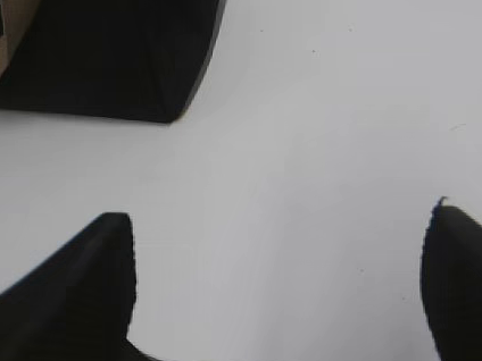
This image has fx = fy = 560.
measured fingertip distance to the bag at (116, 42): 272 mm
